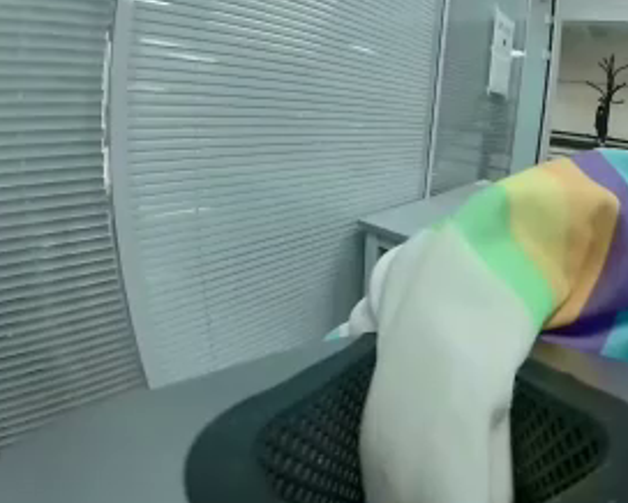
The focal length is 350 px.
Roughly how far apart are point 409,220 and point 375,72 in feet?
1.632

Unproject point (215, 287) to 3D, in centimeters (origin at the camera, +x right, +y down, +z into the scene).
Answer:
(-23.6, 8.9, 88.4)

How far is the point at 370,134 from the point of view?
1.071m

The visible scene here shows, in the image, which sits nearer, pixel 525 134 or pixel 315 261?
pixel 315 261

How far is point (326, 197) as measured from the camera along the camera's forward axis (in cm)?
103.2

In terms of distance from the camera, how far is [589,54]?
2665 millimetres

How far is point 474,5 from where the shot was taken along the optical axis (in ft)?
3.988

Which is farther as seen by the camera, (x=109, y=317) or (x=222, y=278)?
(x=222, y=278)

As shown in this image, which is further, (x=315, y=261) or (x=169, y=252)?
(x=315, y=261)

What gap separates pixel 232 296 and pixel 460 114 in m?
1.236

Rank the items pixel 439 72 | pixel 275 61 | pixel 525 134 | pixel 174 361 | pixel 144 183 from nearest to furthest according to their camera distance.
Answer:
pixel 144 183, pixel 275 61, pixel 174 361, pixel 439 72, pixel 525 134

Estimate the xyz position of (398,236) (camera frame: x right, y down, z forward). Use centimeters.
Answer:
(24.2, -3.9, 100.4)

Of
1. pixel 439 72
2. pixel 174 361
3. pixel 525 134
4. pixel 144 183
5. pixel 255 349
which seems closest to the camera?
pixel 144 183

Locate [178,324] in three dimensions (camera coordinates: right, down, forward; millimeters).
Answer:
(-314, 172, 847)

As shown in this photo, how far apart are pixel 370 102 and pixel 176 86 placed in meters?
0.597

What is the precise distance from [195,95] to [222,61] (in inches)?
3.81

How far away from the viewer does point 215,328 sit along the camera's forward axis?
921 millimetres

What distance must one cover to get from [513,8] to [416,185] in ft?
4.526

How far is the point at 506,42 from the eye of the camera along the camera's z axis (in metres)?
1.538

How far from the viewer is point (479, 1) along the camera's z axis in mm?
1233

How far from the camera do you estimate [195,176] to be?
0.759 metres

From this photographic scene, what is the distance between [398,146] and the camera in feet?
3.870

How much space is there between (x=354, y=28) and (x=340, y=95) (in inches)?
8.15
